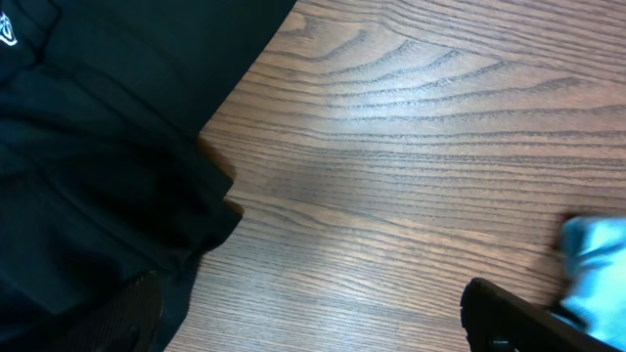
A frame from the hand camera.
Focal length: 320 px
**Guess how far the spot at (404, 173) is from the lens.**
Measured from the camera, the spot at (404, 173) is 8.8 inches away.

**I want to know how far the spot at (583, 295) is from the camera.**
In this image, the depth of the spot at (583, 295) is roughly 9.0 inches.

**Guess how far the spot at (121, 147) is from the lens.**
The scene depth at the spot at (121, 147) is 7.6 inches.

